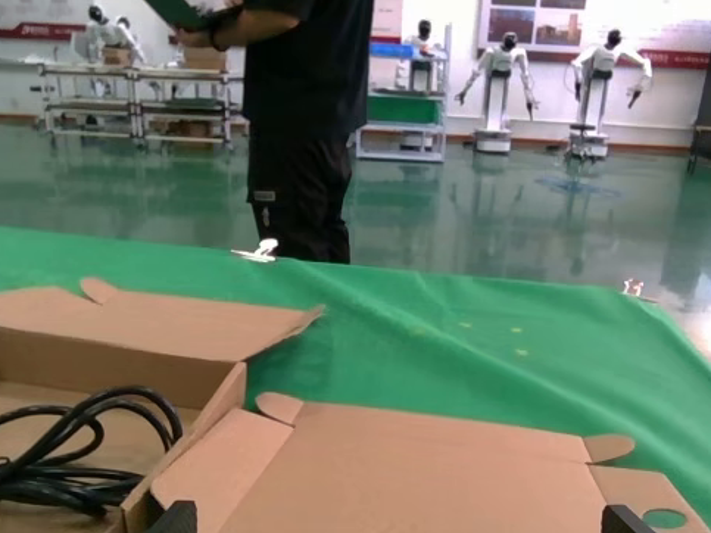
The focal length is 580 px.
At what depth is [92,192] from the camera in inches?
162.69

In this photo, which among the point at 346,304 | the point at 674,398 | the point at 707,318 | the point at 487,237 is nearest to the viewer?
the point at 674,398

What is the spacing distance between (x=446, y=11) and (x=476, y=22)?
1.051ft

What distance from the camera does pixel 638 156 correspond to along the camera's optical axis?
624.7 cm

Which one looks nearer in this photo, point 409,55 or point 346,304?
point 346,304

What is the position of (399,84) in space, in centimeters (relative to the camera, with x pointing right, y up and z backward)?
(42.6, 173.8, -555.0)

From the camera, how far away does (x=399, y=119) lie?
17.941 feet

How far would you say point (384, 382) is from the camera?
1.858ft

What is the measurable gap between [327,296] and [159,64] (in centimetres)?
623.1

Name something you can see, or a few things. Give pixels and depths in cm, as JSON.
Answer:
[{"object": "winged lid", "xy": [421, 493], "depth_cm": 37.9}]

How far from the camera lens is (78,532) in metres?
0.366

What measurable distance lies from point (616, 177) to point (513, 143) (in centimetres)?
121.8

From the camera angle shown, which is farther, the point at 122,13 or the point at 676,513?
the point at 122,13

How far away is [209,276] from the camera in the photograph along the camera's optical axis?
0.821 m

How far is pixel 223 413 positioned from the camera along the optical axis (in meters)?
0.437

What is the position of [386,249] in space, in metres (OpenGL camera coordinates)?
(0.175, 0.094, -3.236)

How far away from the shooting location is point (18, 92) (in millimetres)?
6193

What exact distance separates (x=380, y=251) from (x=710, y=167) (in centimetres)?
449.1
